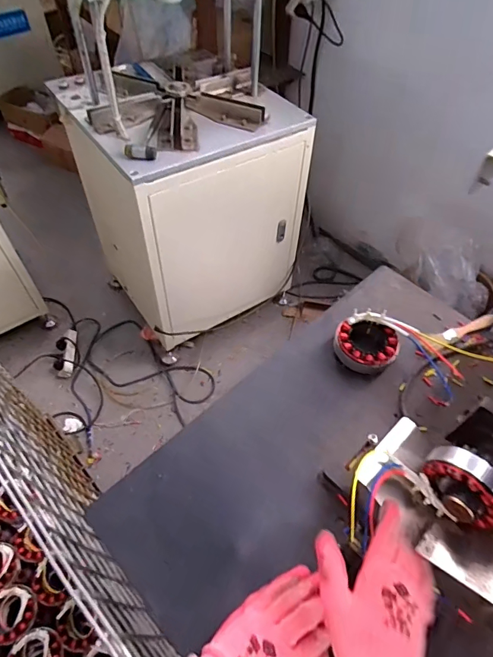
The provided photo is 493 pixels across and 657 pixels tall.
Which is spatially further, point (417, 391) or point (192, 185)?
point (192, 185)

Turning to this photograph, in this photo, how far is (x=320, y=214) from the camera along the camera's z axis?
6.200 ft

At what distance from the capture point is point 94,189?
1291 mm

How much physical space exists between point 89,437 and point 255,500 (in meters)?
1.02

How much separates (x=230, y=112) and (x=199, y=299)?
1.828 feet

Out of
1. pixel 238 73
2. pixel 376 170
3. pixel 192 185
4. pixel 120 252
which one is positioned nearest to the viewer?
pixel 192 185

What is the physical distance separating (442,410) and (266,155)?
2.684 feet

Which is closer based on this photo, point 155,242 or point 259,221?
point 155,242

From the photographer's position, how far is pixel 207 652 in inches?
15.63

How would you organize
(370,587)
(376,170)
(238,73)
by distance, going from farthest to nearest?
1. (376,170)
2. (238,73)
3. (370,587)

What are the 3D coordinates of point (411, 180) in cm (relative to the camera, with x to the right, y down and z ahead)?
(65.1, -58.3, 167.5)

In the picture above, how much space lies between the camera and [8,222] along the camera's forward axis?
1264 mm

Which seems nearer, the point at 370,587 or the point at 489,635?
the point at 370,587

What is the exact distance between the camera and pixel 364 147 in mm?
1696

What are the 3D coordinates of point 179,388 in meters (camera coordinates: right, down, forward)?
(-0.231, 0.207, 1.460)

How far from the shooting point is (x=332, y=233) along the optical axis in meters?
1.92

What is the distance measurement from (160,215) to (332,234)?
1.07m

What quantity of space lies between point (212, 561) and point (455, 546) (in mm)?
260

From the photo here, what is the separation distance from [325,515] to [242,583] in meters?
0.12

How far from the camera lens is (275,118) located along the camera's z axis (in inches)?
44.35

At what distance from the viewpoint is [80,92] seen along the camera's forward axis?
1.18 meters

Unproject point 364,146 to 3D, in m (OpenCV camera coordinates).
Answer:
(0.472, -0.725, 1.694)

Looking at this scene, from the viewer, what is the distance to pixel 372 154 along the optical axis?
1.70 meters
